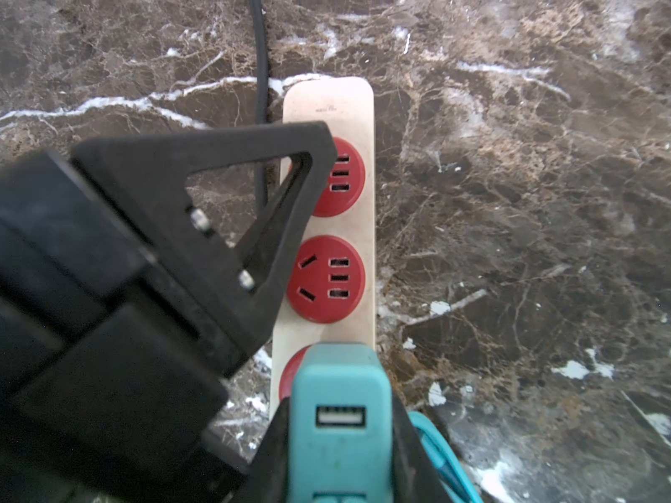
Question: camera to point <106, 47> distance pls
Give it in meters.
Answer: roughly 0.215 m

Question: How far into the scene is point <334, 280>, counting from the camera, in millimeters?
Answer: roughly 126 mm

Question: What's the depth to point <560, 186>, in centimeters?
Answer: roughly 14.0 cm

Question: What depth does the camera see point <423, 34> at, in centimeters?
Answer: roughly 16.7 cm

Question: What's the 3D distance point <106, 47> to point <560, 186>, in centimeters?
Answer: roughly 31.8 cm

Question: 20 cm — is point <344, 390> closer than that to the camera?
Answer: yep

